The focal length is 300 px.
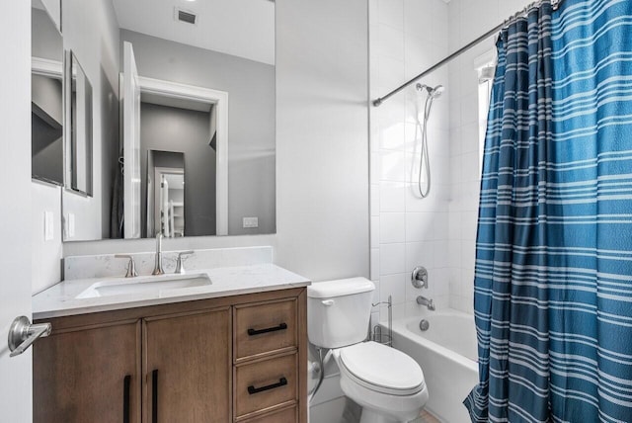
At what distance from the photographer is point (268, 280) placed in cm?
128

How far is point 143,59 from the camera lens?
1489mm

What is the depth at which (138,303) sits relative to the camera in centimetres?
98

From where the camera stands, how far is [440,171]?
7.95ft

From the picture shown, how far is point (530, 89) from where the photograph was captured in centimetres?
112

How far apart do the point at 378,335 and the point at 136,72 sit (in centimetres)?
206

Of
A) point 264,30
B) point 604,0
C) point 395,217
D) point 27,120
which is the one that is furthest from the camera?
point 395,217

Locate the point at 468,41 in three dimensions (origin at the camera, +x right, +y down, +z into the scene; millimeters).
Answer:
(1166, -1301, 2330)

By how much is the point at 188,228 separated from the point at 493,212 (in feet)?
4.61

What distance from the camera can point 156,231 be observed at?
1.50 meters

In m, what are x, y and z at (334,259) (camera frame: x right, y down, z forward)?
(0.12, 0.30, 1.93)

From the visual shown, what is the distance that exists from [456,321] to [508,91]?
1.73 metres

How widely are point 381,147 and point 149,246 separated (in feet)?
5.06

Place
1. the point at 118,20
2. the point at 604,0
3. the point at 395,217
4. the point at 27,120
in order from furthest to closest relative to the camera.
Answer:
the point at 395,217 > the point at 118,20 > the point at 604,0 > the point at 27,120

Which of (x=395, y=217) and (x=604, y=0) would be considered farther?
(x=395, y=217)

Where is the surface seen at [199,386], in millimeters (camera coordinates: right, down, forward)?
(-405, 612, 1065)

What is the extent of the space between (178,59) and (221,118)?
342 mm

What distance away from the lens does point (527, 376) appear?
1.07 meters

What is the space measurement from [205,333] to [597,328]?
123 centimetres

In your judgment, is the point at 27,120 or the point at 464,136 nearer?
the point at 27,120

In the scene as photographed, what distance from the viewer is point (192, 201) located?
1.58 meters

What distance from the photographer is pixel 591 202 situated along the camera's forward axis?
958 millimetres

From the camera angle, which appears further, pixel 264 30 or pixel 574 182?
pixel 264 30
